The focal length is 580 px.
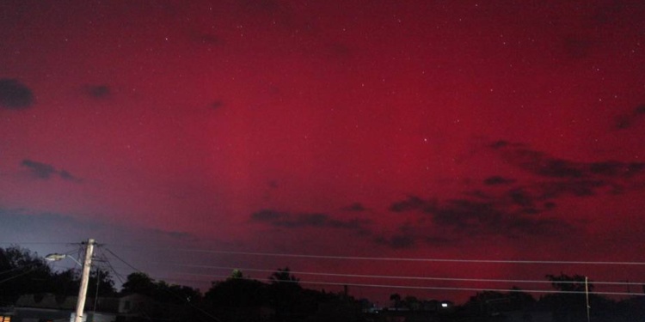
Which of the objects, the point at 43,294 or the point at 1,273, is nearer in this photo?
the point at 43,294

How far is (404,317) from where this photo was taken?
205 feet

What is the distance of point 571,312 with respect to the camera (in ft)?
218

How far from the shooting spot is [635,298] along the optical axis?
7212 centimetres

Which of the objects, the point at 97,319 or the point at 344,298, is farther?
the point at 344,298

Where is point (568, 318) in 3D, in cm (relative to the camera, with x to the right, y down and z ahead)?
(2728, 1749, 6425)

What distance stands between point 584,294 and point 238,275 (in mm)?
44584

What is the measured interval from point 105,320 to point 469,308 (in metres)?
40.6

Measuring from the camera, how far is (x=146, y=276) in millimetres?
75688

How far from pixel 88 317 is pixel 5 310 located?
21.4 feet

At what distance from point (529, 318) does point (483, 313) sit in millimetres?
5469

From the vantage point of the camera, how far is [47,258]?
24.1 m

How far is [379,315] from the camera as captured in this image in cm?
6166

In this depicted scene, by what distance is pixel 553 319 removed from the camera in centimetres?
6322

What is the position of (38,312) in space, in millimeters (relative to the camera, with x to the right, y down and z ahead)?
(-25713, 13771, 52312)

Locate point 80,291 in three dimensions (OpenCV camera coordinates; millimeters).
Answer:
(-9583, 5175, 22891)

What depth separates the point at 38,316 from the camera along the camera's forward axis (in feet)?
171

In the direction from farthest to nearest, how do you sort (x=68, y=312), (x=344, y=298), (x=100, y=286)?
(x=100, y=286), (x=344, y=298), (x=68, y=312)

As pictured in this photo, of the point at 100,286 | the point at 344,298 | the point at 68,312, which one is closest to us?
the point at 68,312

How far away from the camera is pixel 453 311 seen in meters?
67.0

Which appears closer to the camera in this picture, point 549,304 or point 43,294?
point 43,294

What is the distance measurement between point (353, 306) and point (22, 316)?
32.4m

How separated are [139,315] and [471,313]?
3513cm
